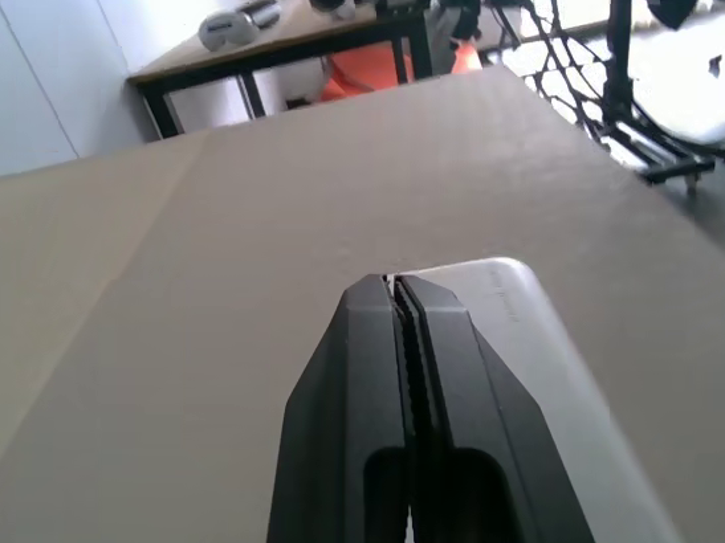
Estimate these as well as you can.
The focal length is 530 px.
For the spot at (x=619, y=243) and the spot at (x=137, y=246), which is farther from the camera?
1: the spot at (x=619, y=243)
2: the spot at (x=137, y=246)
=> 2
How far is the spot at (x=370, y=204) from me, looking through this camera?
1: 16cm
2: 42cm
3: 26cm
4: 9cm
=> 2
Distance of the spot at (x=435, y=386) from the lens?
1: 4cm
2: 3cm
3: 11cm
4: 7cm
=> 4
